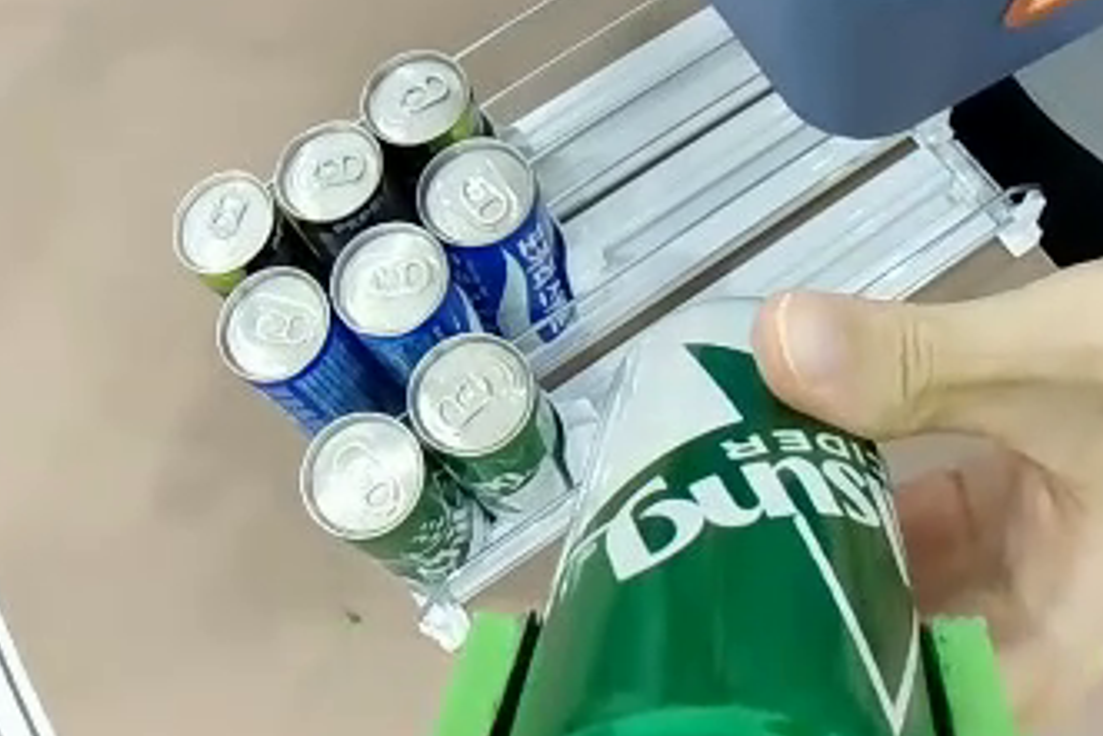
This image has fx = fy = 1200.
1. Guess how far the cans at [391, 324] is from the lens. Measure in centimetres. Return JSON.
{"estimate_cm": 48.3}
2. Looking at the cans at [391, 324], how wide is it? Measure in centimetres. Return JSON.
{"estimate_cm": 4.9}
